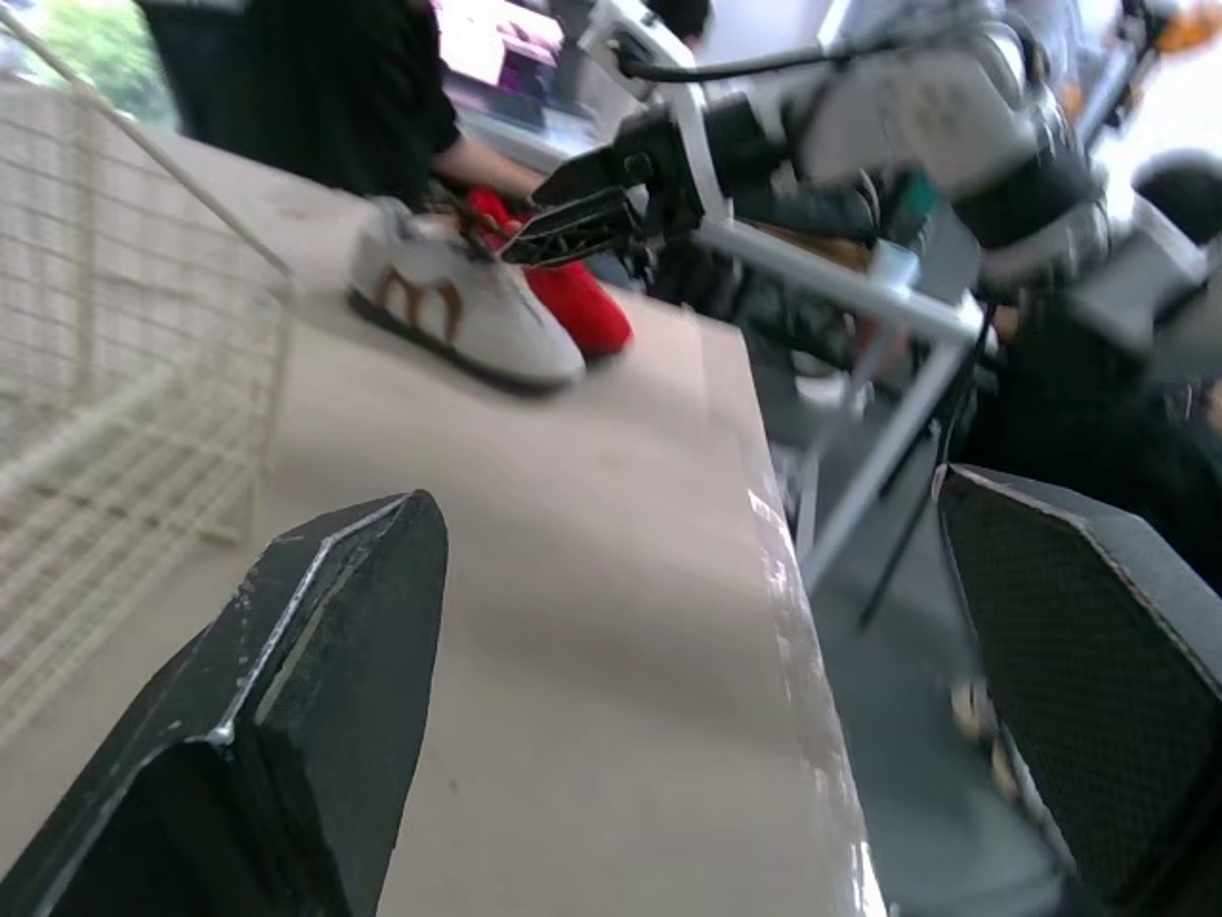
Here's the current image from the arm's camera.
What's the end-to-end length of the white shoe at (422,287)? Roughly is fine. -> 0.15 m
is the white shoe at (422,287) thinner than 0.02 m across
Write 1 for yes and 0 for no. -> 0
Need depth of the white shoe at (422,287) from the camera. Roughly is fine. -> 0.44 m
